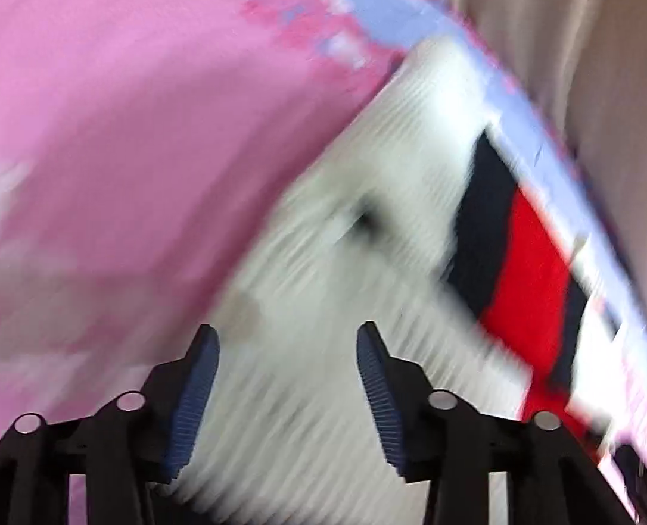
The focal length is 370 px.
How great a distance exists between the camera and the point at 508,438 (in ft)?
0.235

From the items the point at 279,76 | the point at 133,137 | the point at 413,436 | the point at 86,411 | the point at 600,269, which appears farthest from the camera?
the point at 600,269

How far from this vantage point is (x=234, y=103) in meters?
0.187

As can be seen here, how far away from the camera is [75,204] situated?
0.131m

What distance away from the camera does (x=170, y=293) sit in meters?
0.144

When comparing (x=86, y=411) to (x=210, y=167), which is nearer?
(x=86, y=411)

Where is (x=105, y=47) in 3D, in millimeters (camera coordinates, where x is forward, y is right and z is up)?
(154, -121, 121)

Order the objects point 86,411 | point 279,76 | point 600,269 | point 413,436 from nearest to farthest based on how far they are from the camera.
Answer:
1. point 413,436
2. point 86,411
3. point 279,76
4. point 600,269

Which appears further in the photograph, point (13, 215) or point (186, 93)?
point (186, 93)

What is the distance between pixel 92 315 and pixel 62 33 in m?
0.166

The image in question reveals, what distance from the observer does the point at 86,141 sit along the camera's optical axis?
139 millimetres

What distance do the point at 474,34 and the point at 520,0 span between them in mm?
108

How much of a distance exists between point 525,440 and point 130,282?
0.484ft

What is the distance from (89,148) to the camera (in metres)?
0.140

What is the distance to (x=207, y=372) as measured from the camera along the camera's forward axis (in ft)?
0.322

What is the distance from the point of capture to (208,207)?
0.164 metres

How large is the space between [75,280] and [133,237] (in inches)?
1.26

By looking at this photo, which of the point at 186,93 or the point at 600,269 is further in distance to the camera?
the point at 600,269

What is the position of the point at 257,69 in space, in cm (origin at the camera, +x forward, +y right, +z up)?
(20.3, -3.9, 11.9)

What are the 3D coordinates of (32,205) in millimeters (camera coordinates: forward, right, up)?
(120, -124, 23)

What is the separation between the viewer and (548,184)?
1.298 feet

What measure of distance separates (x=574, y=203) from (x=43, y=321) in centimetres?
58.6

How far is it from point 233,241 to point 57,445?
0.393ft
